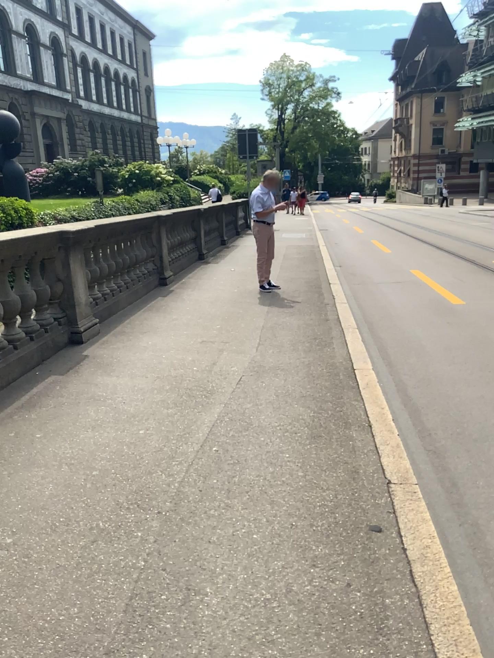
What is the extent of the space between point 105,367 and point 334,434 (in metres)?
1.99

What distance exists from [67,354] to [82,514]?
2402 millimetres

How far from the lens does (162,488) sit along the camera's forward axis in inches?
104

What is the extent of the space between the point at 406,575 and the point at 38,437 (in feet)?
6.97

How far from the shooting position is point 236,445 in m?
3.10

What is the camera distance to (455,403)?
3818 millimetres

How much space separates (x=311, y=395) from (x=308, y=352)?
1.07m

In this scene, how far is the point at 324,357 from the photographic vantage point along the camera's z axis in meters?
4.75

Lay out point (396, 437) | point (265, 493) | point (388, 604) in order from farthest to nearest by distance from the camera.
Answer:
point (396, 437) > point (265, 493) > point (388, 604)

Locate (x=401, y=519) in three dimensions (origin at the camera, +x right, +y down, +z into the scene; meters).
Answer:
(0.68, 0.87, 2.40)

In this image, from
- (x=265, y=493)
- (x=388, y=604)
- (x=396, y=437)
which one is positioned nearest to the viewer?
(x=388, y=604)

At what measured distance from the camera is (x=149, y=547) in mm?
2199

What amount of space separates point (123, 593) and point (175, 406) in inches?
68.0

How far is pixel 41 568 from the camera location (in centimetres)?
208

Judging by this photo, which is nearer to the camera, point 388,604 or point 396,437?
point 388,604

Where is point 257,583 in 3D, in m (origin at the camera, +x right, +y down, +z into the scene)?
(0.04, 0.96, 2.00)

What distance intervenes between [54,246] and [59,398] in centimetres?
170

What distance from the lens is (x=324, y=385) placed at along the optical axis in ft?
13.3

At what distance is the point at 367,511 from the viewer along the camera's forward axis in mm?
2451

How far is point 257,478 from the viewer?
2736mm

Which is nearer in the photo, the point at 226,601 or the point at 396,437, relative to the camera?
the point at 226,601

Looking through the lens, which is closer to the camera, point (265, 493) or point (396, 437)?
point (265, 493)

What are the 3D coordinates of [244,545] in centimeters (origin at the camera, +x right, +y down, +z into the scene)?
(-1, 90, 221)
